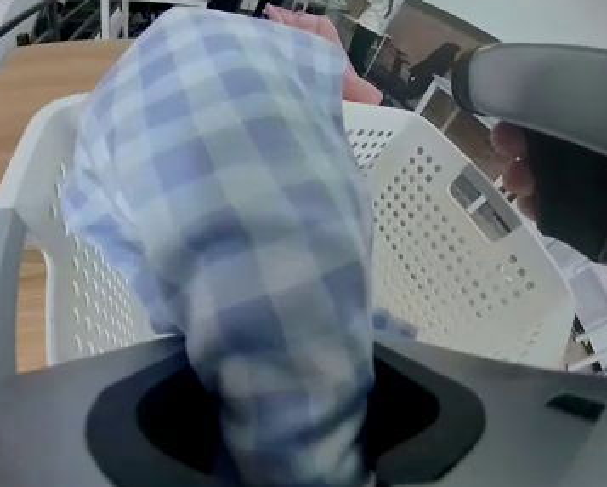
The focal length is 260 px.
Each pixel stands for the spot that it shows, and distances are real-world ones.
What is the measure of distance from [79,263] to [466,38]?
12.363ft

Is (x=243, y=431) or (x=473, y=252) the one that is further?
(x=473, y=252)

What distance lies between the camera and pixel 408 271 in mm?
312

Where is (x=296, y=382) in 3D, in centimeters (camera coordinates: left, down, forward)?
(0.2, 4.1, 7.3)

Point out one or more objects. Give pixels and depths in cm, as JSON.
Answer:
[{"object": "basket", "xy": [458, 234], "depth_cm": 25.4}, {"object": "cloth", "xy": [218, 220], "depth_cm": 6.7}]

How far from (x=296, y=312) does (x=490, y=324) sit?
263 millimetres

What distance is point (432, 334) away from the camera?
0.965 feet

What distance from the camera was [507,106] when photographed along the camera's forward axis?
0.062 m

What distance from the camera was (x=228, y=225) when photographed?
6.7 centimetres

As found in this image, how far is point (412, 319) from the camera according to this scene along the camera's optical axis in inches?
12.46

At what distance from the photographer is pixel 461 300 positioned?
260 millimetres

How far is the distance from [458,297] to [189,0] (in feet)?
7.138

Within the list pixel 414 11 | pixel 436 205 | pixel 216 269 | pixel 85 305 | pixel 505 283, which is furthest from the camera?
pixel 414 11

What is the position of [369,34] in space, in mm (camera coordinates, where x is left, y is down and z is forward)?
(-814, -2371, 2352)

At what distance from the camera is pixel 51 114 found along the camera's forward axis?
0.313 feet

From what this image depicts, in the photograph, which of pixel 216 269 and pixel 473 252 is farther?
pixel 473 252

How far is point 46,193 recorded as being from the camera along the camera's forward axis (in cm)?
9.7

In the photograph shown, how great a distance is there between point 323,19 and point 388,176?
1730 millimetres
